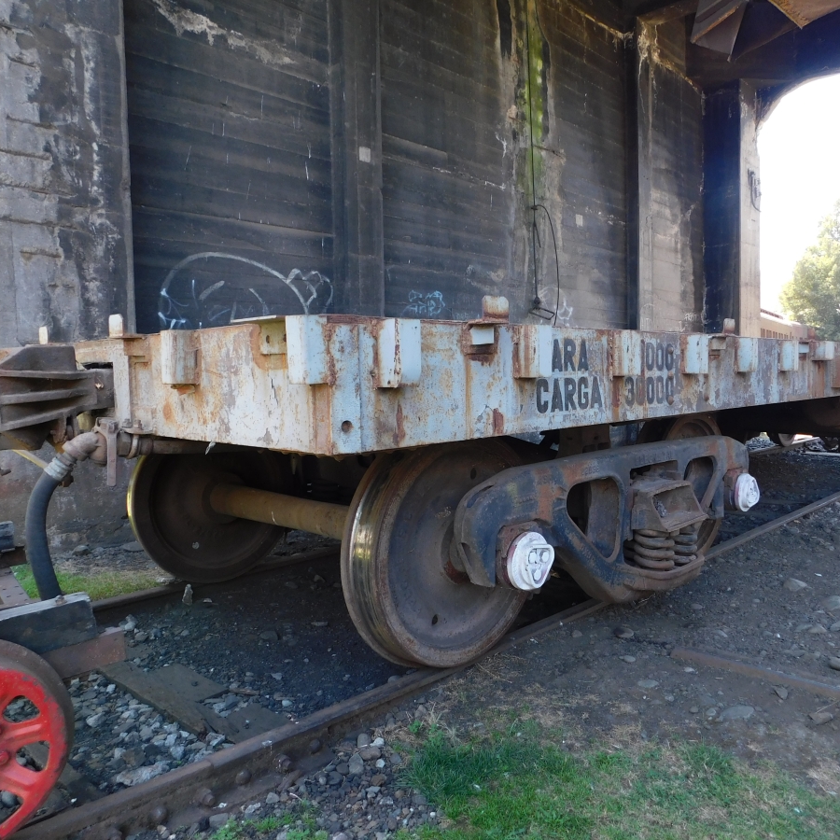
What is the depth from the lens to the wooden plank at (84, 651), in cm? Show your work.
Opposite edges: (47, 662), (123, 632)
True span across the view ≈ 22.8 cm
Apparent span = √((123 - 47)² + (662 - 632)²) = 82 px
Focal length ≈ 680 px
Distance from the camera = focal length · true span / apparent span = 680 · 22.8 / 82 = 189.1 cm
